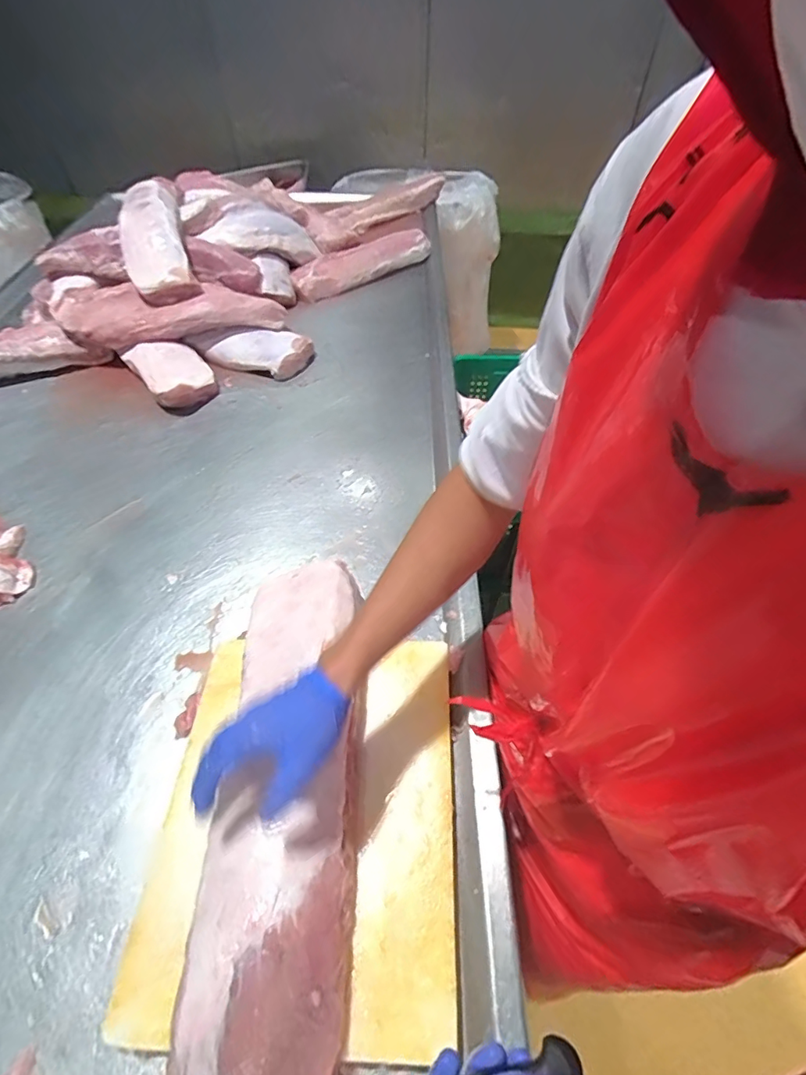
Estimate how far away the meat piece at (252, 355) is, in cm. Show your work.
Edges: (215, 340), (311, 362)
True size: about 22.0 cm
Apparent size = sqrt((311 - 215)^2 + (362 - 340)^2) = 98 px
Focal length: about 500 px
Distance from the camera = focal length * true size / apparent size = 500 * 22.0 / 98 = 112.2 cm
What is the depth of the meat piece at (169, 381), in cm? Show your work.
Edges: (142, 343), (196, 408)
True size: about 18.1 cm
Apparent size = sqrt((196 - 142)^2 + (408 - 343)^2) = 85 px
Distance from the camera = focal length * true size / apparent size = 500 * 18.1 / 85 = 106.5 cm
